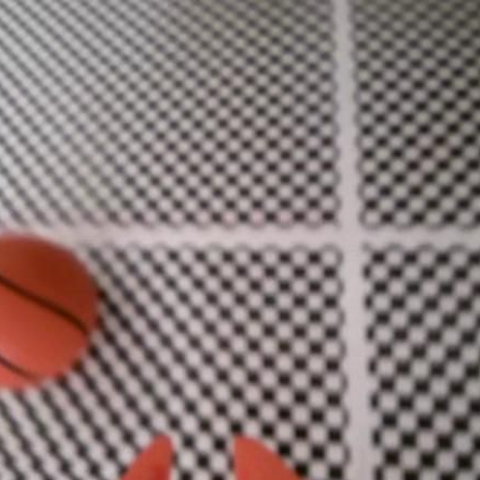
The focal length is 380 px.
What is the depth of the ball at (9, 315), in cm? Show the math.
Real size: about 5.4 cm
Endpoints: (9, 235), (9, 386)
Size in pixels = 386 - 235 = 151 px
Depth = focal length * real size / size in pixels = 380 * 5.4 / 151 = 13.6 cm
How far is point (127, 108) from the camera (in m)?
0.208
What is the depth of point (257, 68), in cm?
20.1
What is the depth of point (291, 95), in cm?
19.6
